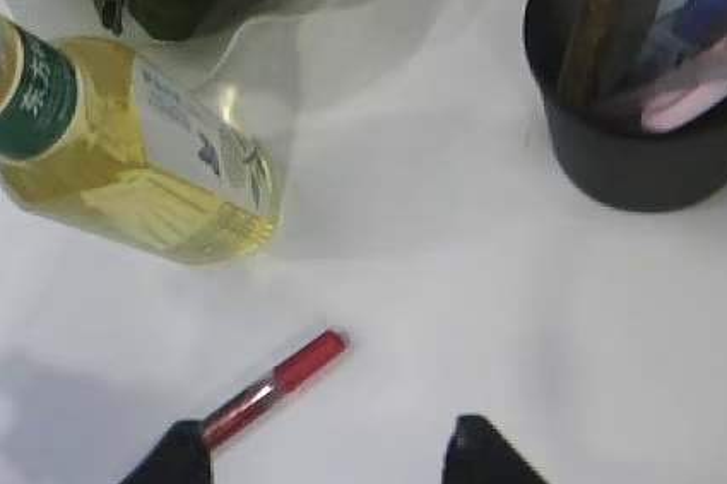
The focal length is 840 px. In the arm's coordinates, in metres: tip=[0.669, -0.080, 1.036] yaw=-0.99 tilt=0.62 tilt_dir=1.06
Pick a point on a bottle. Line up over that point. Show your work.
Bottle: at (70, 125)
Spot straight below the gripper: (497, 388)
Offset right in the image ≈ -0.121 m
Offset up in the image ≈ 0.090 m
Image right, in the arm's axes = (cos(yaw), sin(yaw)) = (cos(-0.99), sin(-0.99)) = (0.549, -0.836)
Image up, in the arm's axes = (-sin(yaw), cos(yaw)) = (0.836, 0.549)
Move = offset right · image right + offset up · image up = -0.121 · (0.549, -0.836) + 0.090 · (0.836, 0.549) = (0.009, 0.151) m
New position = tip + move = (0.669, -0.080) + (0.009, 0.151) = (0.678, 0.071) m
Length of the move = √(0.009² + 0.151²) = 0.151 m
Lined up before moving (within 0.02 m)? 0.151 ≥ 0.02, so no
